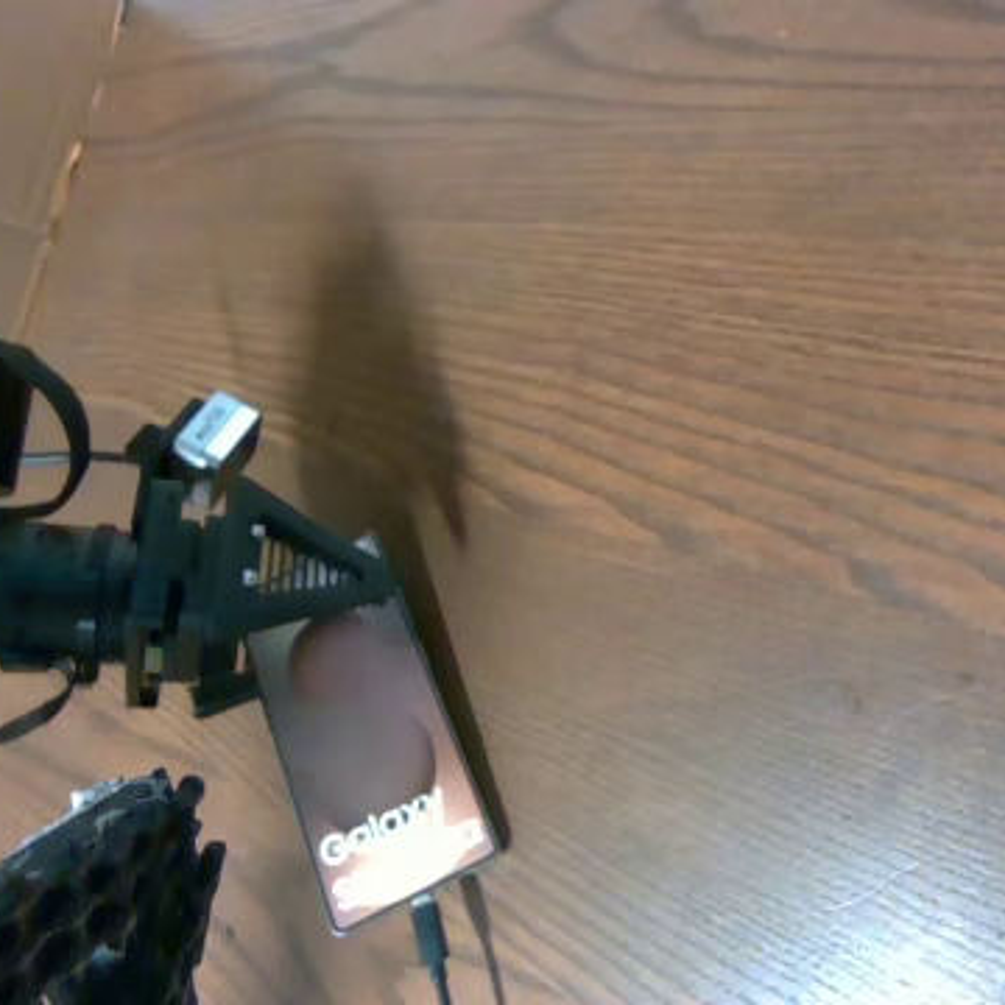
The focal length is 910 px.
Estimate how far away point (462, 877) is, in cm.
38.9
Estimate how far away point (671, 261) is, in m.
0.393
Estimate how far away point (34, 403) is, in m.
0.678
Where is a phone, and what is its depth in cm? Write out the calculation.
Pixel: (378, 741)
Endpoints: (290, 787), (457, 733)
Size in the image = √((457 - 290)² + (787 - 733)²) = 176 px
True size ≈ 7.4 cm
Distance from the camera = focal length · true size / size in the image = 910 · 7.4 / 176 = 38.3 cm
